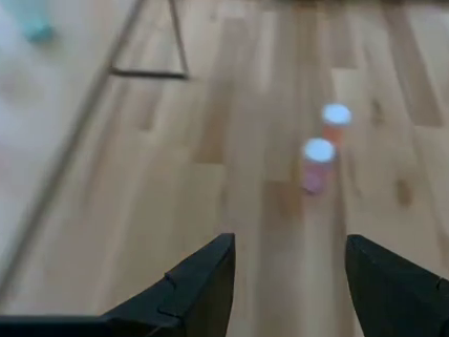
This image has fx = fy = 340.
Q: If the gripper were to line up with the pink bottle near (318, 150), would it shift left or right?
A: Right
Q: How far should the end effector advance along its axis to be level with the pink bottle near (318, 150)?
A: 21.0 centimetres
